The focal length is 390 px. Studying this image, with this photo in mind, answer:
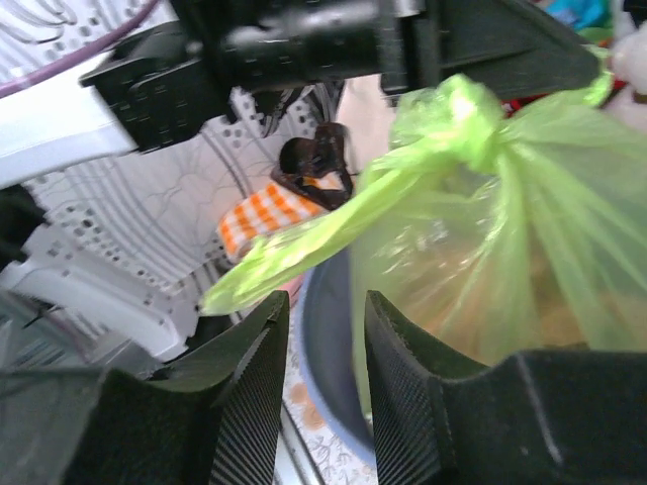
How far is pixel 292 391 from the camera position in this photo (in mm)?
553

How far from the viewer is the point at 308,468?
1.548 feet

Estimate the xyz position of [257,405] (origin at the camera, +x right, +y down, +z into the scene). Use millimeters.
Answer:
(-15, 34, 84)

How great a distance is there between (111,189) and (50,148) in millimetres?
473

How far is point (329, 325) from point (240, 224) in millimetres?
478

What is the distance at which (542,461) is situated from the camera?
32mm

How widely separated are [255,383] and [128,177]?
713 millimetres

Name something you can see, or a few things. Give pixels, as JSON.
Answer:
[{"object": "knot", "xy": [470, 112]}]

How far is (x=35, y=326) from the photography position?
2.341ft

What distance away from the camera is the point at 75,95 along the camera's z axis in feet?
0.740

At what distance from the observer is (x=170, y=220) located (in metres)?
0.769

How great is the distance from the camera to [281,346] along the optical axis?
120 millimetres

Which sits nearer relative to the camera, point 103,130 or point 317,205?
point 103,130

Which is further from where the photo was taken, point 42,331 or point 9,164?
point 42,331

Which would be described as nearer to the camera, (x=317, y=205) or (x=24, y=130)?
(x=24, y=130)

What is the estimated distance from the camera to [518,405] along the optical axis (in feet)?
0.114

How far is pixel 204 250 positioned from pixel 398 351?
799mm

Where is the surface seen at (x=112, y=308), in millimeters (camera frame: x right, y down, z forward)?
(-216, 61, 396)
